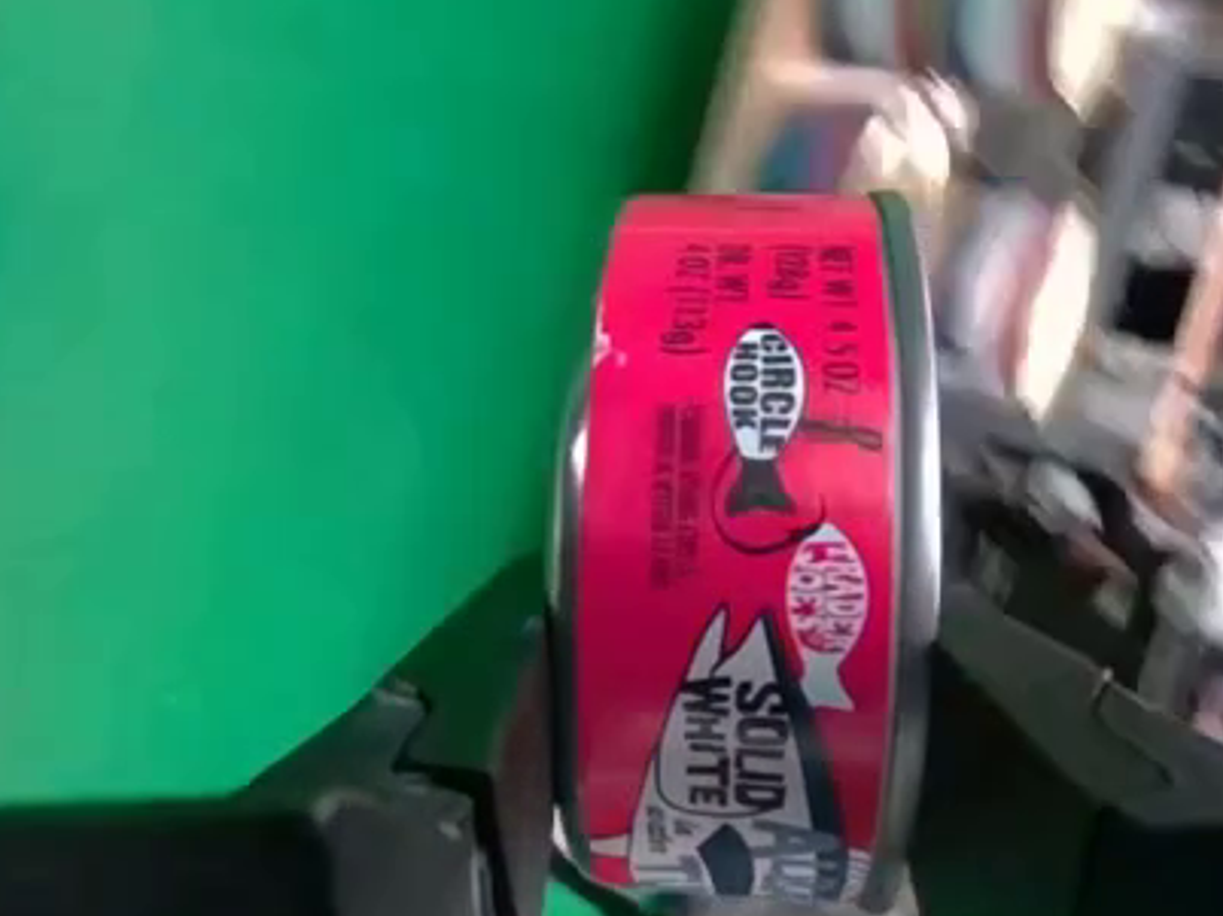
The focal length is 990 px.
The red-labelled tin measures 0.033 m across.
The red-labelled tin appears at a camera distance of 0.084 m.
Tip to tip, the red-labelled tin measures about 0.068 m.
